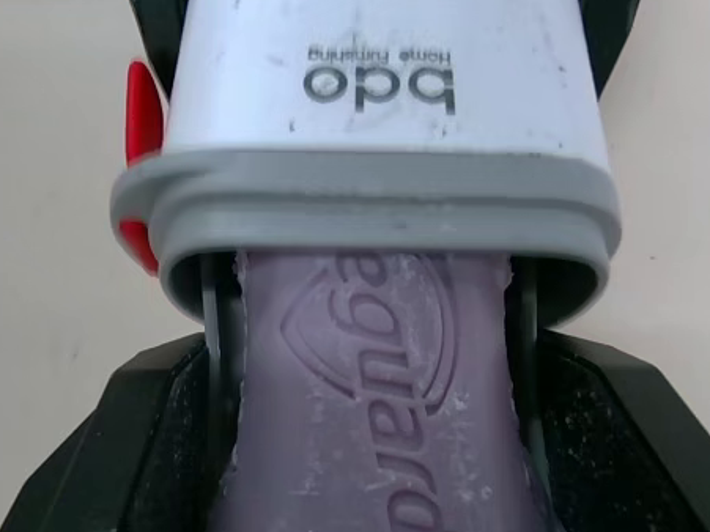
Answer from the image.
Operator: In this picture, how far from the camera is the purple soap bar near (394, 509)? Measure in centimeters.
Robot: 7 centimeters
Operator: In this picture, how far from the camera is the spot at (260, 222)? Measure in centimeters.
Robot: 7 centimeters
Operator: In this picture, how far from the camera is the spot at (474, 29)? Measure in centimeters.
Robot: 8 centimeters
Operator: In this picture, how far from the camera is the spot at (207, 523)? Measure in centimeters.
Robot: 7 centimeters
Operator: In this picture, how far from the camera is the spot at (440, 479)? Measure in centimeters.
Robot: 7 centimeters
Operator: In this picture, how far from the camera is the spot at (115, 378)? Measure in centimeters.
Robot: 7 centimeters
